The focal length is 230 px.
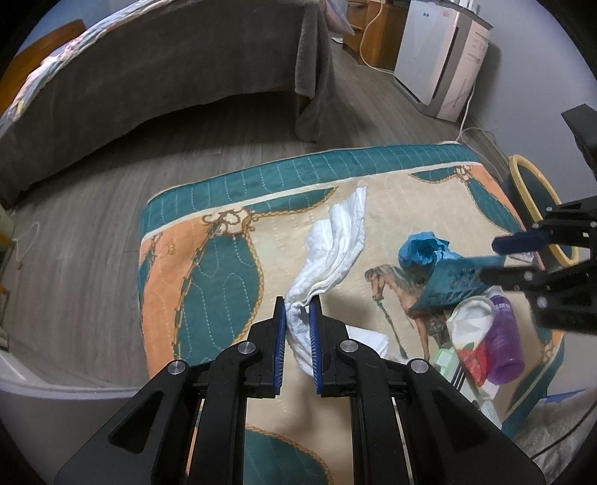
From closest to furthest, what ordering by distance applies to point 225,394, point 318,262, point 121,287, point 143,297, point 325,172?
point 225,394
point 318,262
point 143,297
point 325,172
point 121,287

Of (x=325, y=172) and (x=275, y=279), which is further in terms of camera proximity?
(x=325, y=172)

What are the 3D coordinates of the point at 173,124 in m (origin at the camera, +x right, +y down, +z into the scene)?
(-0.472, -0.454, 0.680)

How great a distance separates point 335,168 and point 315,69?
42.2 cm

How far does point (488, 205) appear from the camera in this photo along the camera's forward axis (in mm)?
245

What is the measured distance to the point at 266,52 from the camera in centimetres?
41.6

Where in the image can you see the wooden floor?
(93, 209)

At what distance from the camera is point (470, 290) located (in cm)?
16.0

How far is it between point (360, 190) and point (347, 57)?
1.699 metres

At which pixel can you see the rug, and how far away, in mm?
[403, 209], 235 mm

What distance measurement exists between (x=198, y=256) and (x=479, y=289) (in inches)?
10.20

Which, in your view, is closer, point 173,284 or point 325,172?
point 173,284

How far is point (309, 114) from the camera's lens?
1.905 feet

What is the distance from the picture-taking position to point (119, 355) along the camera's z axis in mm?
339

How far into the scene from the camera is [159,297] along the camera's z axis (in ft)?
0.574

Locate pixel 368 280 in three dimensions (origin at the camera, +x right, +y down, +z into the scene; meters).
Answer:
(0.062, 0.031, 0.199)

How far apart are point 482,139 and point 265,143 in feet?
3.188

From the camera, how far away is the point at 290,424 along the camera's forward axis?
0.137m

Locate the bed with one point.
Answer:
(149, 74)

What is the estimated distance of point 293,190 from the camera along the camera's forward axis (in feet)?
0.755

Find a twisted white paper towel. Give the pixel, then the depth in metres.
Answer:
(336,246), 0.118 metres
